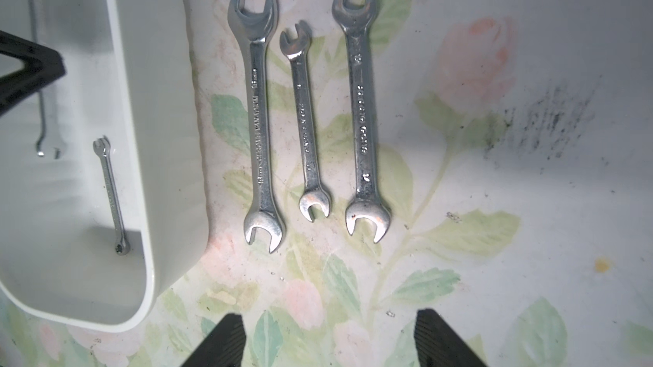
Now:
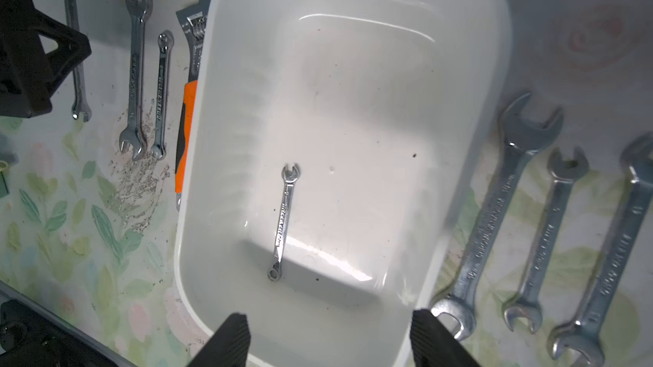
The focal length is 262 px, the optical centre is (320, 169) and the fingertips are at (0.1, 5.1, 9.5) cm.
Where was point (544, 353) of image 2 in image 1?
[348, 233]
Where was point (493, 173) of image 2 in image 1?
[245, 75]
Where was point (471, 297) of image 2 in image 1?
[271, 203]
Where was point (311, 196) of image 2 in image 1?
[125, 161]
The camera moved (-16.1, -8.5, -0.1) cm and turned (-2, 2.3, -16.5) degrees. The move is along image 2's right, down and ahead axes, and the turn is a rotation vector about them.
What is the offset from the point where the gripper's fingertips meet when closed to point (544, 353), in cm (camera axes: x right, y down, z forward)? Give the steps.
Match in image 1: (348, 233)
Lens distortion: small
With the camera's turn undone = (348, 233) rotated by (2, -2.3, 16.5) degrees = (320, 227)
Disparity in x = 320 - 544 = -224 px
Pixels from centre = 320 - 320 = 0 px
Depth = (focal length · move right - pixels from centre · move ahead) / disparity = (262 · (-16.1) - 0 · (-0.1)) / (-224) = (-4218.2 - 0) / (-224) = -4218.2 / (-224) = 18.8 cm
Right of the camera ≈ 16.1 cm
Down from the camera ≈ 12.4 cm
Offset = (right, down, depth) - fingertips = (16.1, 12.4, 18.8) - (0.1, 5.1, 9.5) = (16.0, 7.3, 9.3) cm
Between the fingers? no
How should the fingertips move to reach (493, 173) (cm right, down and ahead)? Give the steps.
Match in image 1: (245, 75)
Lens distortion: small
With the camera's turn undone = (245, 75) rotated by (2, -2.3, 16.5) degrees = (264, 44)
Disparity in x = 264 - 493 = -229 px
Pixels from centre = 264 - 320 = -56 px
Depth = (focal length · move right - pixels from centre · move ahead) / disparity = (262 · (-16.1) - (-56) · (-0.1)) / (-229) = (-4218.2 - 5.6) / (-229) = -4223.8 / (-229) = 18.4 cm
Right of the camera = (x - centre x) · depth / focal length = (493 - 320) · 18.4 / 262 = 12.1 cm
Down from the camera = (y - centre y) · depth / focal length = (173 - 169) · 18.4 / 262 = 0.3 cm
Offset = (right, down, depth) - fingertips = (12.1, 0.3, 18.4) - (0.1, 5.1, 9.5) = (12.0, -4.8, 8.9) cm
Between the fingers? no
